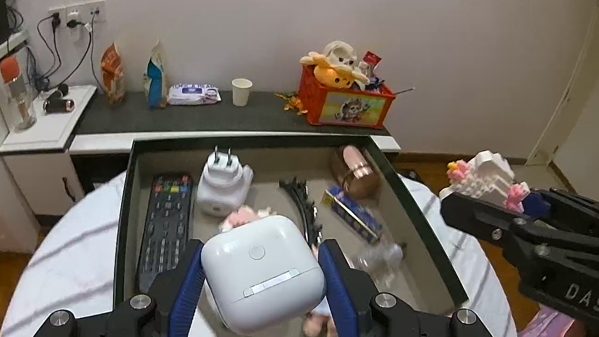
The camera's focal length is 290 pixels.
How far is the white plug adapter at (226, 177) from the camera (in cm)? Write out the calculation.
True size: about 6.4 cm
Endpoints: (213, 216), (234, 155)
Apparent size = sqrt((234 - 213)^2 + (216 - 155)^2) = 65 px
Depth = focal length * true size / apparent size = 290 * 6.4 / 65 = 28.6 cm
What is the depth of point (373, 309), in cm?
7.0
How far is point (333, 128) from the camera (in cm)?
101.8
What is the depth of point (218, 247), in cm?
10.2
